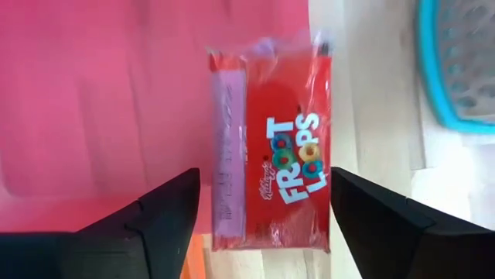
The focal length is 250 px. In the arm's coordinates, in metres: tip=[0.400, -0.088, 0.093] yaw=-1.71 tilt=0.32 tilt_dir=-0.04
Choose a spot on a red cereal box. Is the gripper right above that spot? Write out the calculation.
Red cereal box: pixel (271, 185)
Going straight down, the gripper lands at: (270, 181)
Gap right in the image ≈ -0.002 m
Gap up in the image ≈ 0.004 m
Image right, in the arm's axes = (cos(yaw), sin(yaw)) = (cos(-1.71), sin(-1.71)) = (-0.139, -0.990)
Image up, in the arm's axes = (-sin(yaw), cos(yaw)) = (0.990, -0.139)
Move = gap right * image right + gap up * image up = -0.002 * (-0.139, -0.990) + 0.004 * (0.990, -0.139) = (0.004, 0.001) m
New position = tip + move = (0.400, -0.088) + (0.004, 0.001) = (0.404, -0.087) m
Distance to move = sqrt(0.004^2 + 0.001^2) = 0.004 m
Lined up (within 0.02 m)? 0.004 < 0.02, so yes
